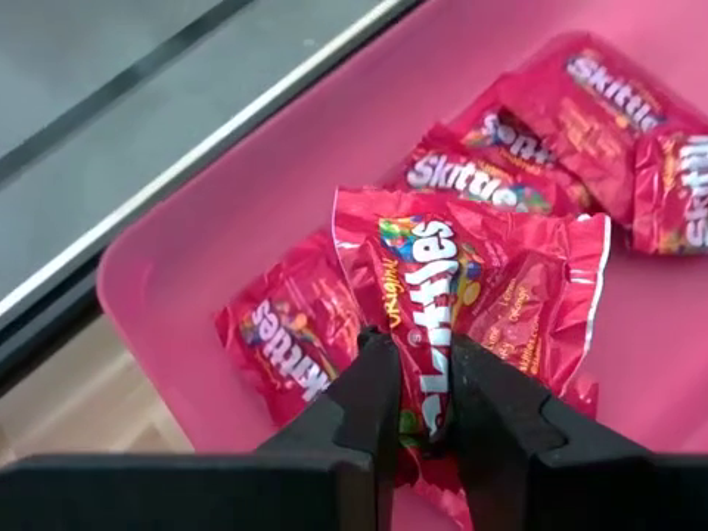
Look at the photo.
If I'm looking through this camera, how far away is the spot at pixel column 294, row 164?
a: 19.0 centimetres b: 11.1 centimetres
a
If I'm looking through this camera, how far away is the spot at pixel column 660, row 86?
a: 83.0 centimetres b: 11.1 centimetres c: 21.6 centimetres d: 42.4 centimetres
c
Is it the spot at pixel column 456, row 412 or the spot at pixel column 543, row 83 that's closer to the camera?
a: the spot at pixel column 543, row 83 b: the spot at pixel column 456, row 412
b
